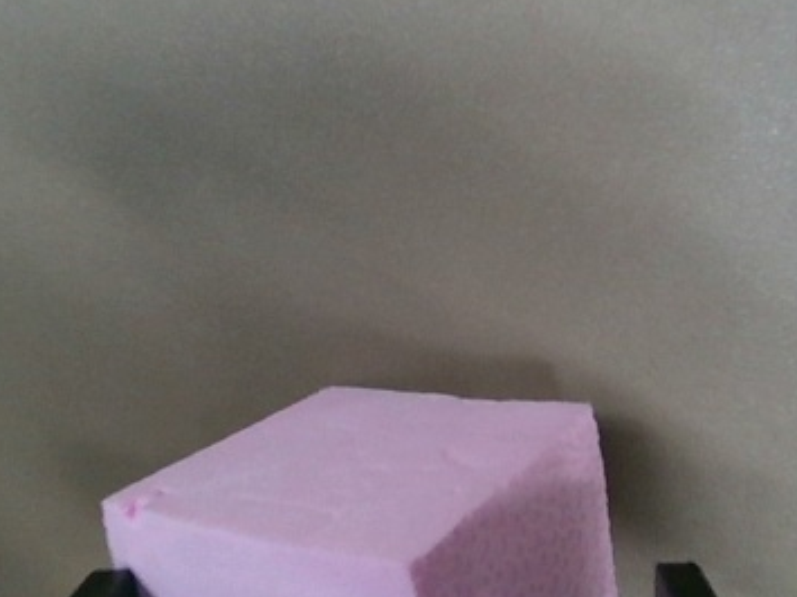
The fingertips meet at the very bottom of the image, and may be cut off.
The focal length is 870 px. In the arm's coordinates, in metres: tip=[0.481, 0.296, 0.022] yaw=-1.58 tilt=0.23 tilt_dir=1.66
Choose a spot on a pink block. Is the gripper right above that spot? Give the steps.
Pink block: at (376, 573)
Spot straight below the gripper: (401, 580)
Offset right in the picture ≈ 0.010 m, ignoring height (the point only appears left of the landing spot because of the viewpoint)
Offset up in the picture ≈ 0.024 m
Picture right, in the arm's axes = (cos(yaw), sin(yaw)) = (cos(-1.58), sin(-1.58)) = (-0.009, -1.000)
Picture up, in the arm's axes = (-sin(yaw), cos(yaw)) = (1.000, -0.009)
Move = offset right × picture right + offset up × picture up = 0.010 × (-0.009, -1.000) + 0.024 × (1.000, -0.009) = (0.024, -0.010) m
New position = tip + move = (0.481, 0.296) + (0.024, -0.010) = (0.505, 0.286) m
Length of the move = √(0.024² + (-0.010)²) = 0.026 m
Lined up (within 0.02 m)? 0.026 ≥ 0.02, so no
